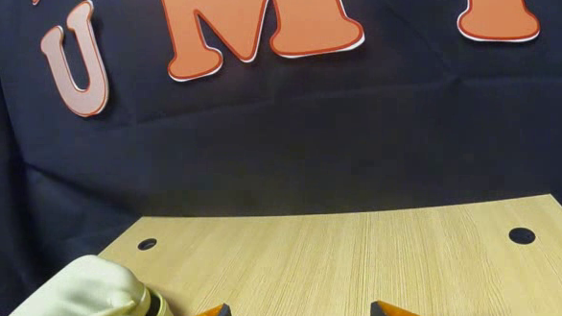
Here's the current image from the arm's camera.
[request] Need the camera-distance difference: the surface at (x=144, y=252) minus the surface at (x=517, y=12). Report lengths in millimetres. Return JSON.
[reply] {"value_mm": 339}
[request] I need to know: is the surface at (x=281, y=93) nearer the camera than the surface at (x=243, y=185) is? Return JSON.
[reply] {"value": true}
[request] If you measured straight from the surface at (x=461, y=145) to the surface at (x=243, y=185) with a ruler, what would you get? Report lengths in millimetres. Return JSON.
[reply] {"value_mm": 451}
[request] Give me the range from the camera to the surface at (x=461, y=145). Report lengths in millimetres. Return JSON.
[reply] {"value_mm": 486}
[request] which of the surface at (x=243, y=221) and the surface at (x=307, y=185) does the camera see from farther away
Return JSON.
[reply] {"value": "surface at (x=243, y=221)"}
[request] need distance the surface at (x=243, y=221) to the surface at (x=144, y=252)
Report lengths in millimetres. Return JSON.
[reply] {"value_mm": 264}
[request] Taking depth into account, what's the distance between the surface at (x=307, y=185) and the surface at (x=281, y=93)? Report lengths in millimetres. Return JSON.
[reply] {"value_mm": 220}
